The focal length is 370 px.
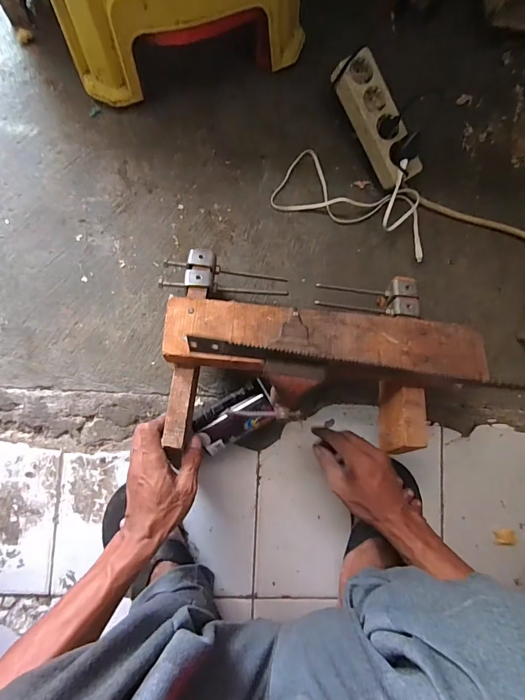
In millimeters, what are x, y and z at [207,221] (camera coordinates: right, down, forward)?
(-91, -213, 620)

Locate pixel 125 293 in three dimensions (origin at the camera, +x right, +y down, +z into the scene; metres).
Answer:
(-0.223, -0.092, 0.605)

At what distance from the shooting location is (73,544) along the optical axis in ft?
1.809

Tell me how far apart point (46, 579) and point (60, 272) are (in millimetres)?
462

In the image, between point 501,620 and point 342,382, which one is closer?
point 501,620

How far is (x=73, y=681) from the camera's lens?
0.218 meters

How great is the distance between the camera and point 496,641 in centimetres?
18.9

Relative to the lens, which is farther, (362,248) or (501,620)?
(362,248)

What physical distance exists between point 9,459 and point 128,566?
11.67 inches

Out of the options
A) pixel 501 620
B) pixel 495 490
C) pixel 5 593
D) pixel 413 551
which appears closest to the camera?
pixel 501 620

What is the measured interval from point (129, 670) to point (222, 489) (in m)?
0.342

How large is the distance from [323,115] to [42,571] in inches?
33.56

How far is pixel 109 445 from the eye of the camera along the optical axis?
0.578 meters

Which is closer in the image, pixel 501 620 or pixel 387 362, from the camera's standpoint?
pixel 501 620

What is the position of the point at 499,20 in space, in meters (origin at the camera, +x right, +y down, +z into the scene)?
(0.375, -0.521, 0.588)

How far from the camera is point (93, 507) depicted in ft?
1.839

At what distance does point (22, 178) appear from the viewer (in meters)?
0.607

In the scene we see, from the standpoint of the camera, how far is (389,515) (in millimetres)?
440

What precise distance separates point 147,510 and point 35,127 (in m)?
0.634

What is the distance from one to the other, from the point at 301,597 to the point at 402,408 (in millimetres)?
332

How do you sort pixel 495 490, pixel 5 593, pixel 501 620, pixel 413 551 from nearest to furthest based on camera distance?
1. pixel 501 620
2. pixel 413 551
3. pixel 5 593
4. pixel 495 490

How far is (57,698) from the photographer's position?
0.202m

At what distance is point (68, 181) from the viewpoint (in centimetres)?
61.3
